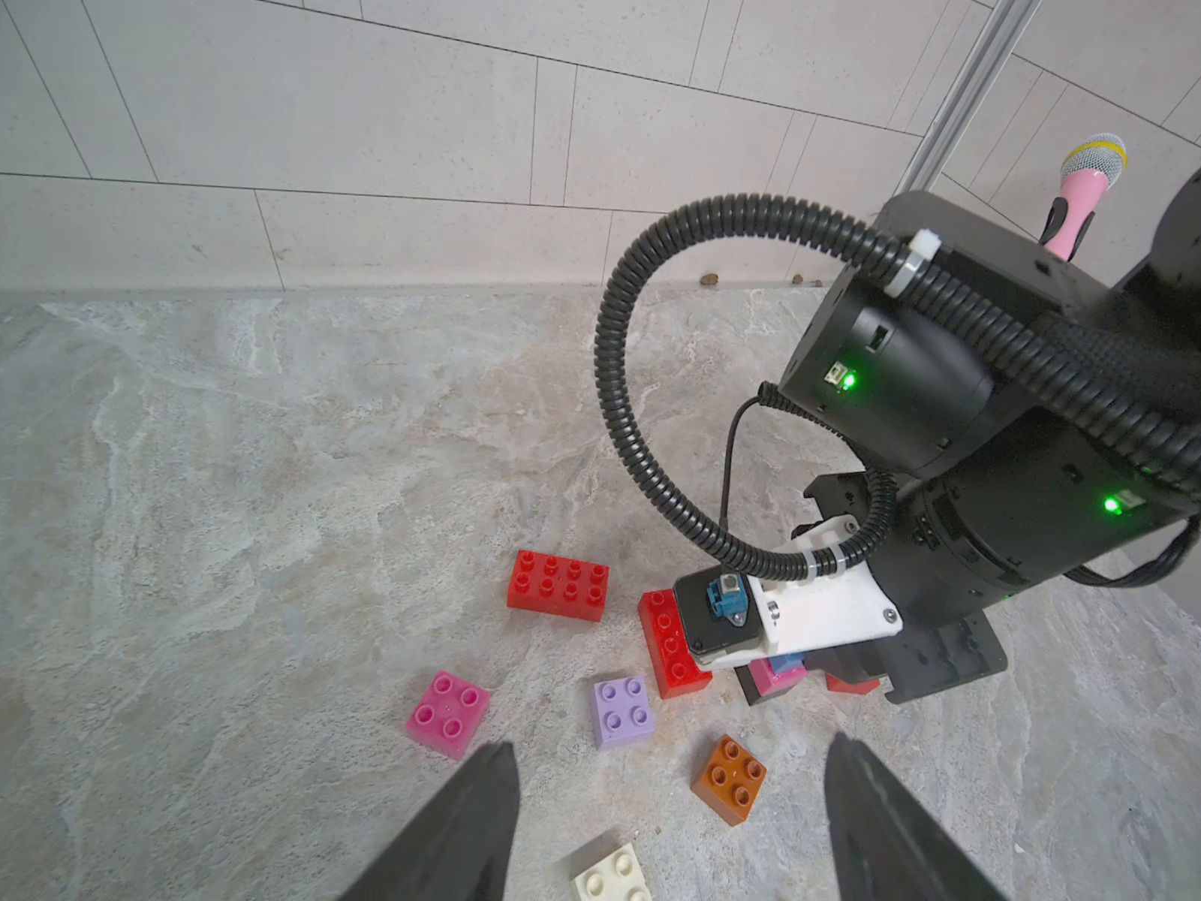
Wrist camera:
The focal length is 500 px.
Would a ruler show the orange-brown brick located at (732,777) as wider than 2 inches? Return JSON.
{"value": false}
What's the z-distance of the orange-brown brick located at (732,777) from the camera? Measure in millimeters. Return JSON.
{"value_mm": 286}
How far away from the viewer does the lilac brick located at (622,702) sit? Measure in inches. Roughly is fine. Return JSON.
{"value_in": 12}
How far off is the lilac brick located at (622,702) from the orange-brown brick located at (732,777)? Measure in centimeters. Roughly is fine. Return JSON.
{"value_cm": 7}
